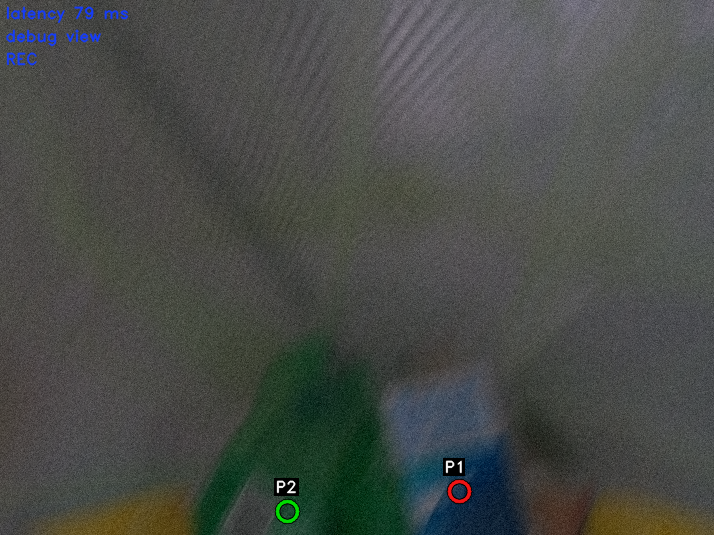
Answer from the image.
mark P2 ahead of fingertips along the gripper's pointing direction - 0.094m.
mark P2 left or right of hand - Left.
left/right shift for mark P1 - Right 0.026m.
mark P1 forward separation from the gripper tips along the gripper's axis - 0.082m.
